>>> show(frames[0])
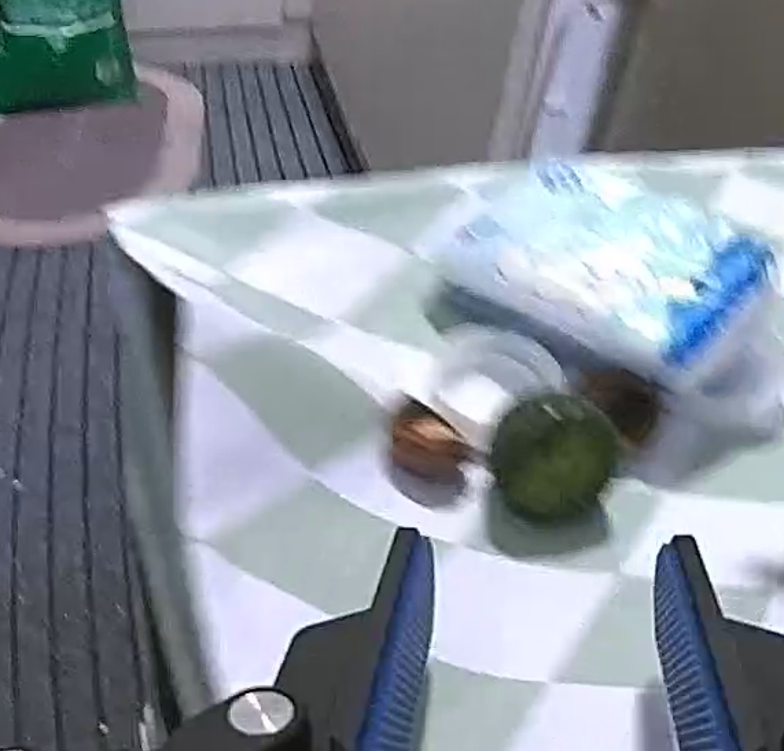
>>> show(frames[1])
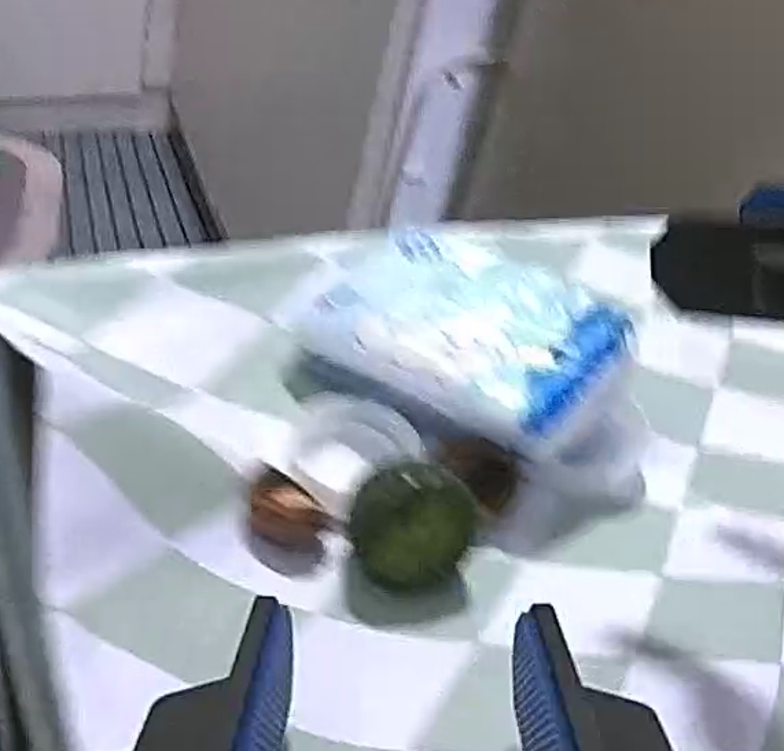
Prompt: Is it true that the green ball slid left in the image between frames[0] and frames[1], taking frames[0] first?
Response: yes

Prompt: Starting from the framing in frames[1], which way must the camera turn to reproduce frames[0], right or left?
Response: left

